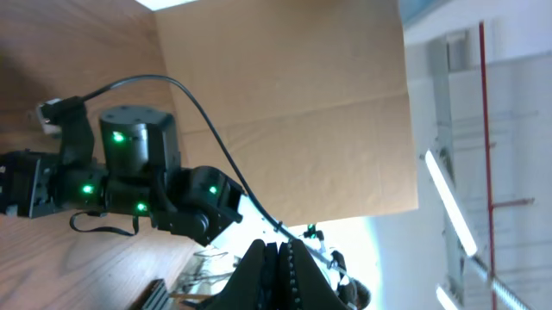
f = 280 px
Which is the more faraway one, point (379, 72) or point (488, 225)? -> point (488, 225)
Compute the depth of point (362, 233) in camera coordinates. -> 330.4 centimeters
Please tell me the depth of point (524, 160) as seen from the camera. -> 273.3 centimeters
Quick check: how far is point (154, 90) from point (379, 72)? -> 70.3 centimeters
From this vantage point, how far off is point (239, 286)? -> 6.3 centimeters
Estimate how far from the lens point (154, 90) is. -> 84.8 centimeters
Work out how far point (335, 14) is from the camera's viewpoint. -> 86.4 centimeters
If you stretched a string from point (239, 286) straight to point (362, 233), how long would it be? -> 351.1 centimeters
